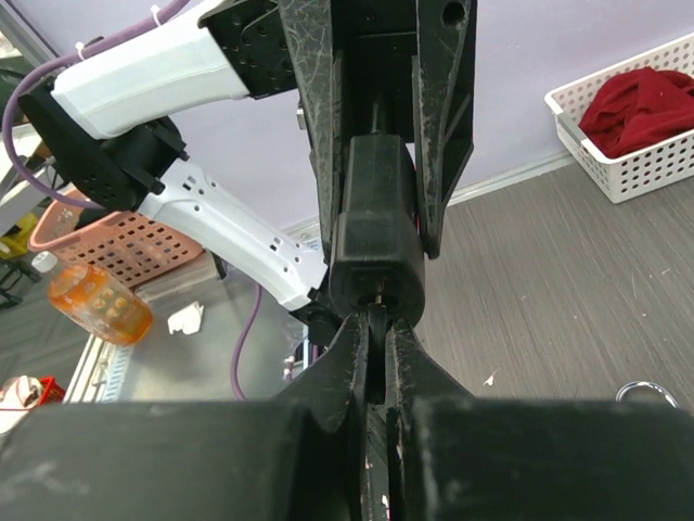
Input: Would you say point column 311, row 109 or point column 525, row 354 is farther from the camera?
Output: point column 525, row 354
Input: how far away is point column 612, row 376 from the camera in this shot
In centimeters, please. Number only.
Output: 47.3
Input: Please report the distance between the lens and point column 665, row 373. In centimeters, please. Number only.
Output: 45.1
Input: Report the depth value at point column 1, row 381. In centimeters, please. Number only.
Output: 249.0
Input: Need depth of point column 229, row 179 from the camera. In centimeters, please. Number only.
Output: 82.1
